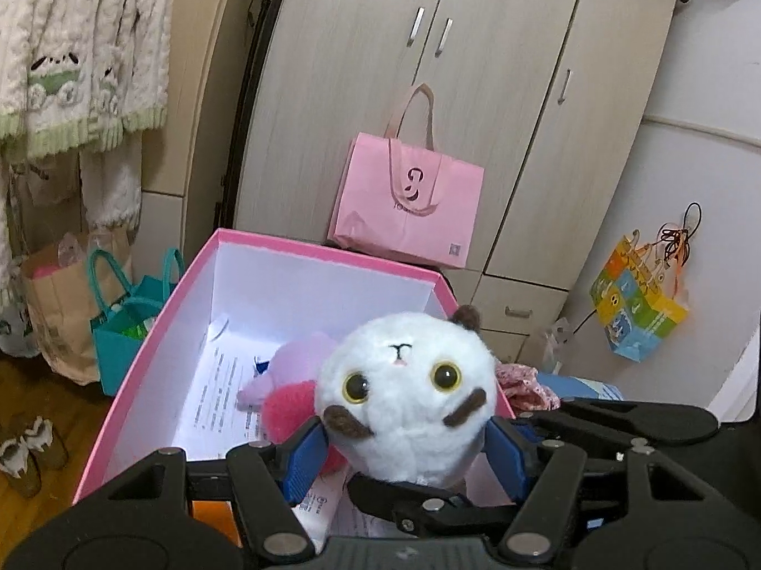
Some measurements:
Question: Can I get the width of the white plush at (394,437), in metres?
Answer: ~0.060 m

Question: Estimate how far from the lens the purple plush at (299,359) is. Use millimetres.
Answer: ~295 mm

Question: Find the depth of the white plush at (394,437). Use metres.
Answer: ~0.133 m

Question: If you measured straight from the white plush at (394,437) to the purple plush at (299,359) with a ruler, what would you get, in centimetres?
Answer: ~17.8 cm

